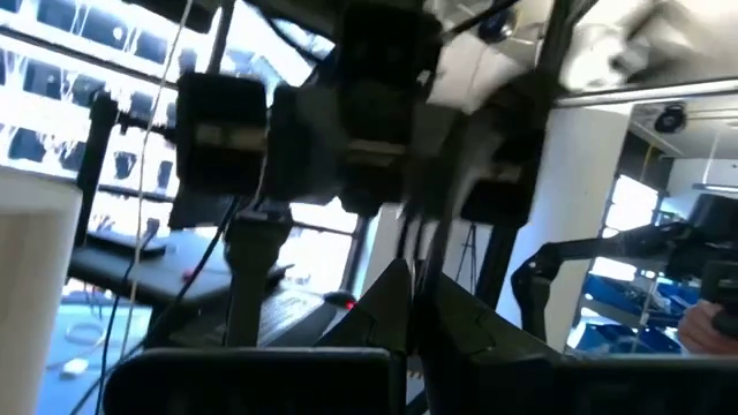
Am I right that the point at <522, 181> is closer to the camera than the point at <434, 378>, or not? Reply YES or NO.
NO.
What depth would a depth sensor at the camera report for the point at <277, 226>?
It's roughly 0.52 m from the lens.
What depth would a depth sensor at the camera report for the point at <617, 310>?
I'd estimate 3.41 m.
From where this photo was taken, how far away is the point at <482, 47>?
3.10 m from the camera.
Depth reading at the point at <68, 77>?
2.64 m or so.
